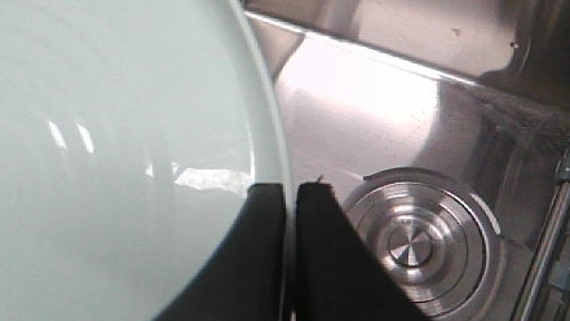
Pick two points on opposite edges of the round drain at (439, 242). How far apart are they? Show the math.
True span: about 13.4 cm
Opposite edges: (377, 172), (493, 302)
Apparent span = sqrt((493 - 377)^2 + (302 - 172)^2) = 174 px
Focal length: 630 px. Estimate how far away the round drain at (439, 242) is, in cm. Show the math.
Depth = focal length * true span / apparent span = 630 * 13.4 / 174 = 48.5 cm
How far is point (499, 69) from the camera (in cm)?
55.2
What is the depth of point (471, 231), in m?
0.500
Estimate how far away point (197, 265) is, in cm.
14.8
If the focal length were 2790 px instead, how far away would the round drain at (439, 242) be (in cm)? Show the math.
Depth = focal length * true span / apparent span = 2790 * 13.4 / 174 = 214.9 cm
